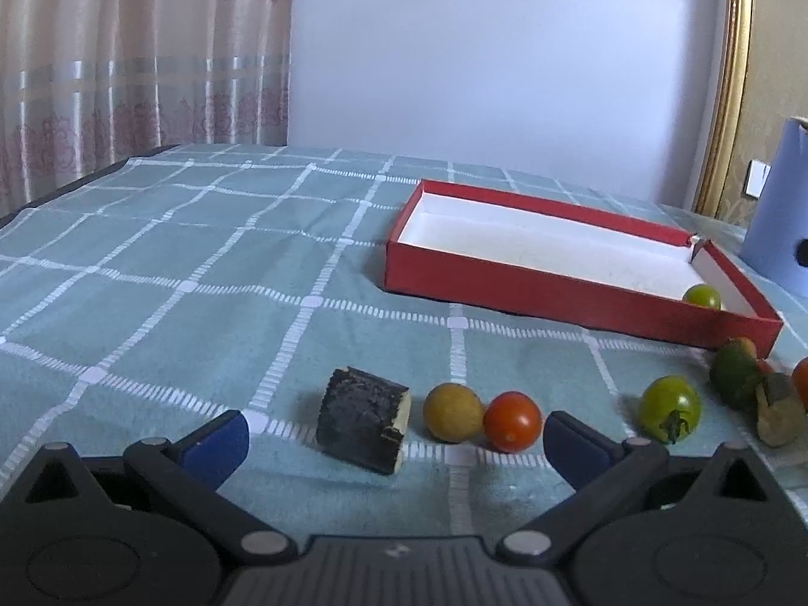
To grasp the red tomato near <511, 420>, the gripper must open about 2.5 cm.
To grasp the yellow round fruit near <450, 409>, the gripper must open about 2.5 cm.
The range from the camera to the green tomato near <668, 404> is 18.0 cm.
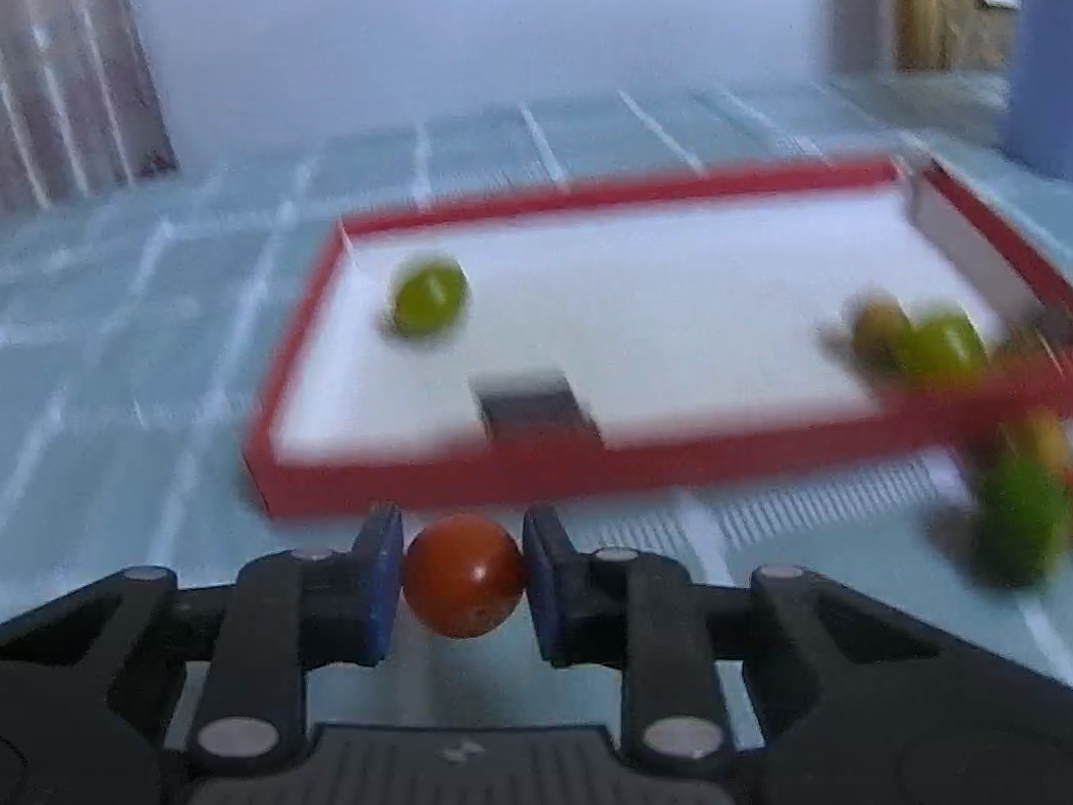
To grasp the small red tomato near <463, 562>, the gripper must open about 2.2 cm.
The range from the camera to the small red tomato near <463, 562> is 13.0 cm.
